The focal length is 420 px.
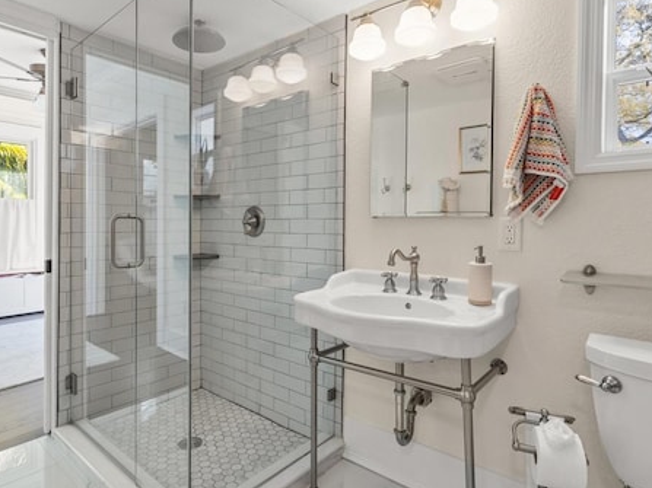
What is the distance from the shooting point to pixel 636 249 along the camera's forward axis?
1448 mm

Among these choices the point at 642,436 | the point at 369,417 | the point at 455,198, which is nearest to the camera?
the point at 642,436

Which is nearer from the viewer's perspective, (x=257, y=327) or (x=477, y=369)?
(x=477, y=369)

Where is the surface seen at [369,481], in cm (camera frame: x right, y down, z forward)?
(20, 109, 202)

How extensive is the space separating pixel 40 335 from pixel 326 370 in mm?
3415

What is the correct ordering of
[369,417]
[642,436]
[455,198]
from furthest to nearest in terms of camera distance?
[369,417]
[455,198]
[642,436]

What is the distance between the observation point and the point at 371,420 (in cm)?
211

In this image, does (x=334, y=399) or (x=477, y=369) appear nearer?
(x=477, y=369)

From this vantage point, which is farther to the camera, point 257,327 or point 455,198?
point 257,327

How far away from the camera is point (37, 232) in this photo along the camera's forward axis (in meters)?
5.02

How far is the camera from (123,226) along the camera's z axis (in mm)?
2031

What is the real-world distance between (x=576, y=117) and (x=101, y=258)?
88.3 inches

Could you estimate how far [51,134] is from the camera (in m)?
2.21

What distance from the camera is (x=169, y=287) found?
6.03 ft

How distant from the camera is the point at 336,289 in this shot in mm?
2016

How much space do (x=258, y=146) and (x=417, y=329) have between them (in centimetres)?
118

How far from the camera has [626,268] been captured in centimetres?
147

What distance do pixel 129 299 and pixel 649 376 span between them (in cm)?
206

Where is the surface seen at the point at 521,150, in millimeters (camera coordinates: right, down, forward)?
(705, -343, 1525)

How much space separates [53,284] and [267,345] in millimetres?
1250

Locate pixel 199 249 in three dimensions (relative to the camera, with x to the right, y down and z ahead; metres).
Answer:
(-0.56, 0.02, 1.82)

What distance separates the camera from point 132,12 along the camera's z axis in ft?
6.23

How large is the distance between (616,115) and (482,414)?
1264 millimetres
